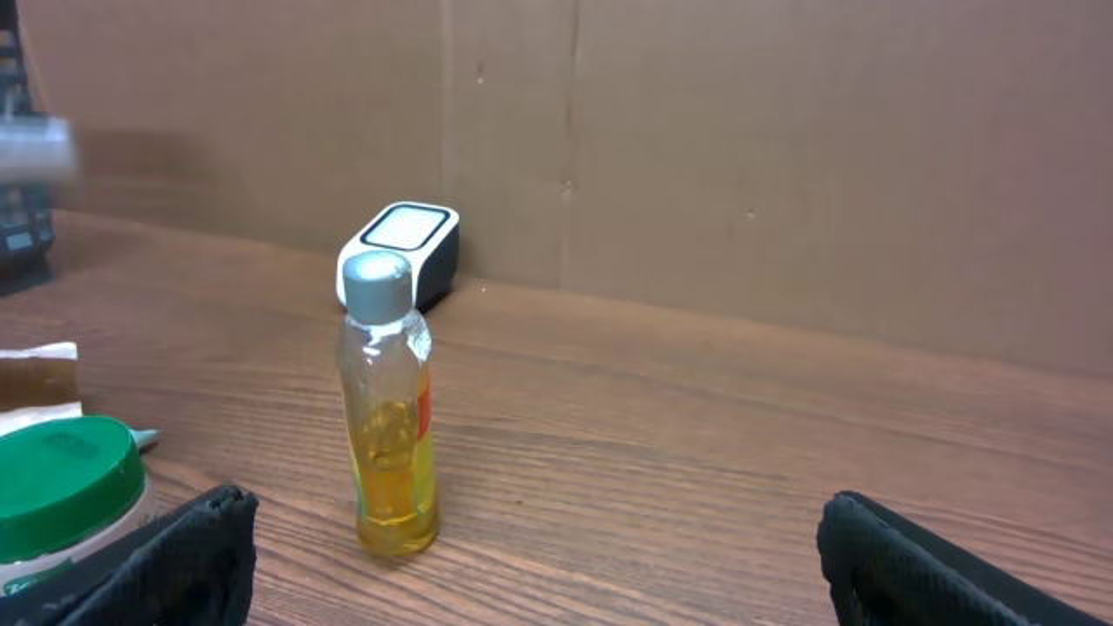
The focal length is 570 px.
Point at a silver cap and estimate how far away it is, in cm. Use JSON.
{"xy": [376, 270], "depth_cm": 25.3}
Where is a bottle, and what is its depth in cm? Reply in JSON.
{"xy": [385, 348], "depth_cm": 26.0}
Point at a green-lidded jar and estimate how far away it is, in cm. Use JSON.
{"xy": [75, 492], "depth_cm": 22.9}
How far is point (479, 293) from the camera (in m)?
0.637
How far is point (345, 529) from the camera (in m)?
0.322
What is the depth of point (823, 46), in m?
0.498
